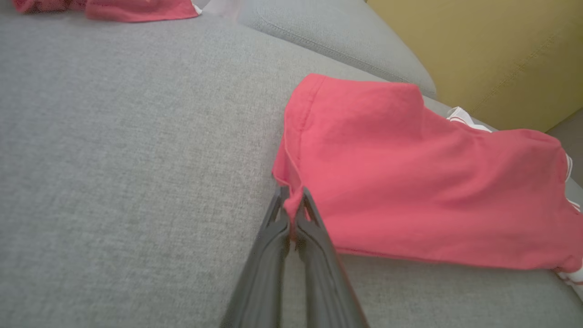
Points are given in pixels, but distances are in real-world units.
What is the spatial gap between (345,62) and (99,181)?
1.731 feet

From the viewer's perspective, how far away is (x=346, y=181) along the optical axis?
0.463 feet

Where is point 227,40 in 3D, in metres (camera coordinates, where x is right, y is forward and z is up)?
(-0.070, 0.243, 0.147)

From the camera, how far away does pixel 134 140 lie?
125mm

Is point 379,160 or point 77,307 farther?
point 379,160

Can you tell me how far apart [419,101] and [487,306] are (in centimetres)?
15.9

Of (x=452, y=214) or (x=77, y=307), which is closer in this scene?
(x=77, y=307)

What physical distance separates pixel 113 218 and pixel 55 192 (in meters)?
0.029

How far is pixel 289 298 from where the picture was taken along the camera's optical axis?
0.347 feet

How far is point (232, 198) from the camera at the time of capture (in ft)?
0.408

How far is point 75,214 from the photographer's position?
0.095 m

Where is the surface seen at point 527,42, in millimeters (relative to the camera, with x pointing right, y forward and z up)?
(536, 467, 299)

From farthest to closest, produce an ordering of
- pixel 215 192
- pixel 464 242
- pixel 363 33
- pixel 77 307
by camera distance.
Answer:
1. pixel 363 33
2. pixel 464 242
3. pixel 215 192
4. pixel 77 307

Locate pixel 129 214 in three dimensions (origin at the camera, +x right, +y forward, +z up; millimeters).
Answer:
(-76, 103, -19)

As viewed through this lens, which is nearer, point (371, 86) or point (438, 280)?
point (438, 280)

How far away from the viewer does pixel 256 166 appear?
142 mm

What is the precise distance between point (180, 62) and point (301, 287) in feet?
0.635

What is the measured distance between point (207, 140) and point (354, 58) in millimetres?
488

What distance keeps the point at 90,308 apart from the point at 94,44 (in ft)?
0.629

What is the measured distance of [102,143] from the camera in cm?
11.8

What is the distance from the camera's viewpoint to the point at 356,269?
0.413 ft

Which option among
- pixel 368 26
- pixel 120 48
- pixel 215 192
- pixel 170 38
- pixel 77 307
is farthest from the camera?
pixel 368 26

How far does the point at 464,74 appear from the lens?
1.952 feet
